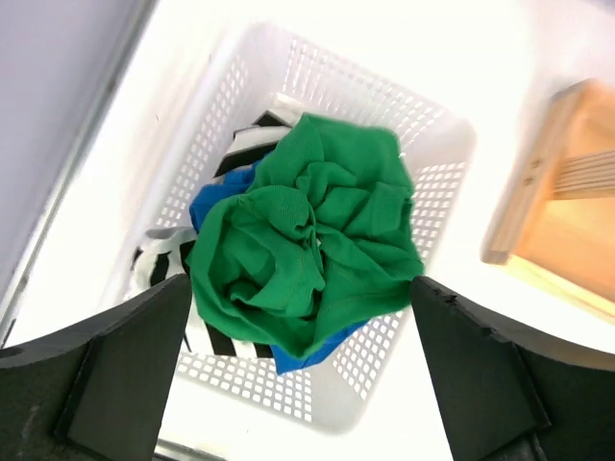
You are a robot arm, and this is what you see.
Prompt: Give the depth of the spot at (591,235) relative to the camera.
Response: 47.1 centimeters

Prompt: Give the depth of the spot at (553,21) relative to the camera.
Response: 47.1 centimeters

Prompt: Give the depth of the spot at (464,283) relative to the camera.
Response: 45.7 centimeters

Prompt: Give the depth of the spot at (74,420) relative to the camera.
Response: 7.2 centimeters

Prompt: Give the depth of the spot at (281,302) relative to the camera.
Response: 30.3 centimeters

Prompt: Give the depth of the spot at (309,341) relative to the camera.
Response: 32.3 centimeters

